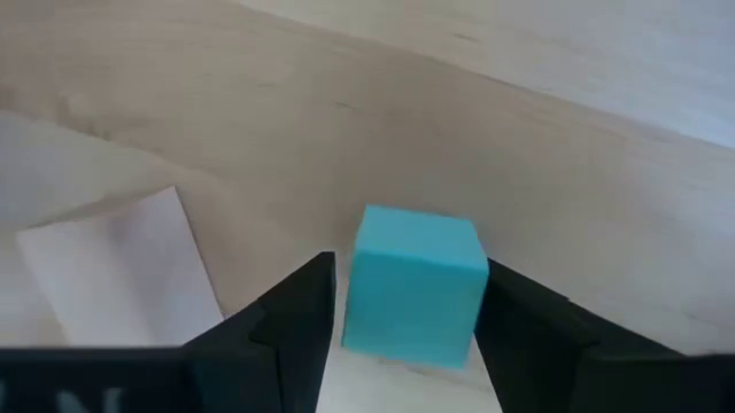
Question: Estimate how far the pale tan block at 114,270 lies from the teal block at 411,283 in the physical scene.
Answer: My estimate is 8.0 centimeters.

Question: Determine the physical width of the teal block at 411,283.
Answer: About 3.1 centimeters.

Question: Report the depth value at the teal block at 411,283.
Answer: Depth: 8.5 centimeters.

